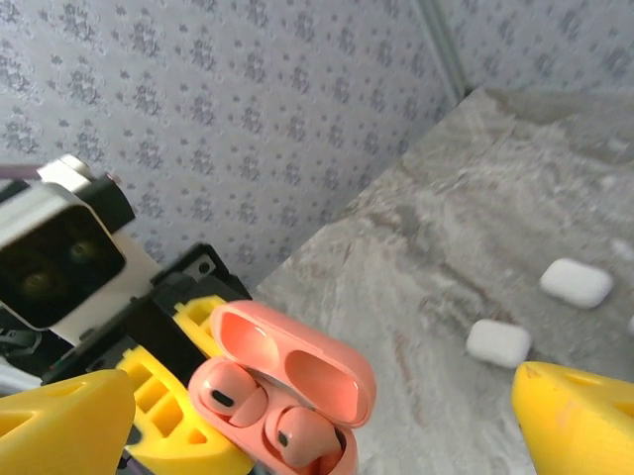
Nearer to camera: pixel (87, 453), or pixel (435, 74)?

Pixel (87, 453).

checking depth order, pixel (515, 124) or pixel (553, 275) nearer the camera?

Pixel (553, 275).

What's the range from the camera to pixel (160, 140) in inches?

25.2 inches.

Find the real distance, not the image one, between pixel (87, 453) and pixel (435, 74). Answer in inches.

35.3 inches.

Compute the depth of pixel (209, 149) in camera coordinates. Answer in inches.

26.8 inches.

